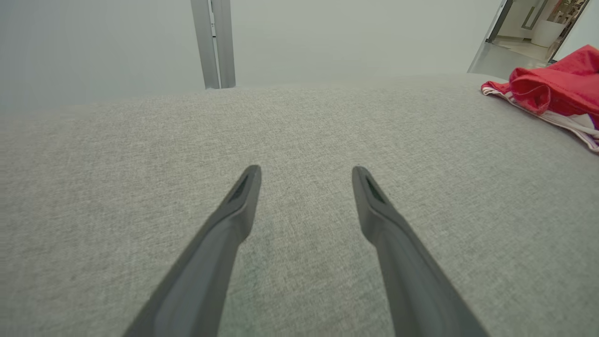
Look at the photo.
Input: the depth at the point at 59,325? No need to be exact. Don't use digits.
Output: eight centimetres
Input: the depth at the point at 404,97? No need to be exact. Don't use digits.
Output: thirty centimetres
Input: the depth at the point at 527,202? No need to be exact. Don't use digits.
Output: sixteen centimetres
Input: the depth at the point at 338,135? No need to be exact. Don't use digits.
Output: twenty centimetres
